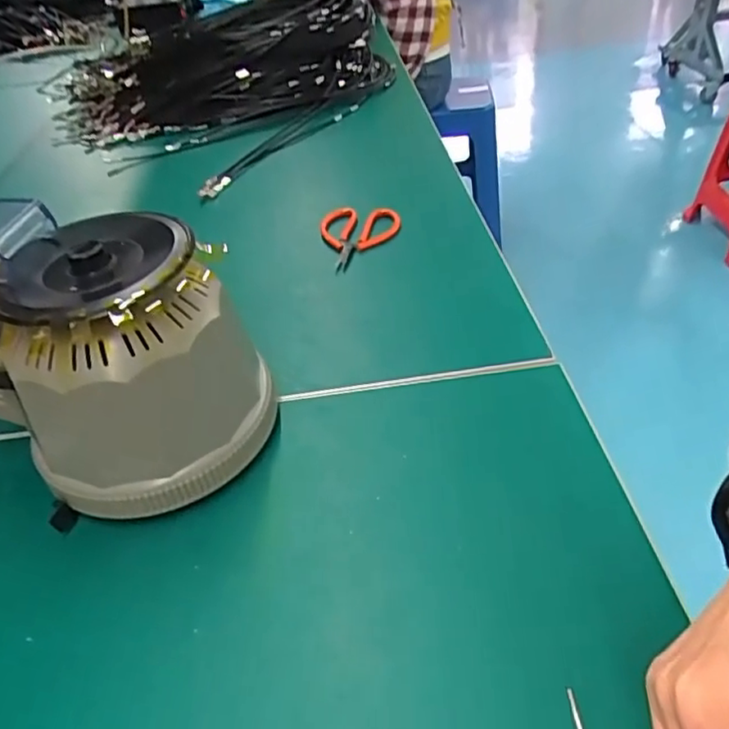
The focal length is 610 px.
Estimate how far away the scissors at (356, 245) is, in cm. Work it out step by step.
Edge pixels: (335, 266), (401, 221)
Physical span across the line of sight ~ 8.1 cm
Span in the image = sqrt((401 - 335)**2 + (266 - 221)**2) = 80 px
Depth = focal length * physical span / span in the image = 610 * 8.1 / 80 = 61.8 cm
